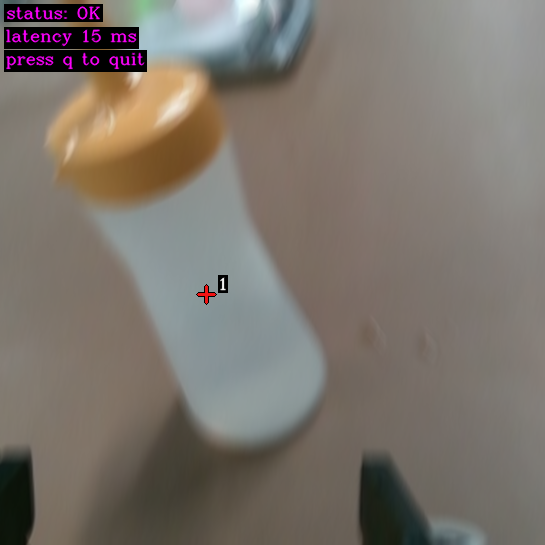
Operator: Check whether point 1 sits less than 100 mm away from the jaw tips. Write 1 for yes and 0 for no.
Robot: 1
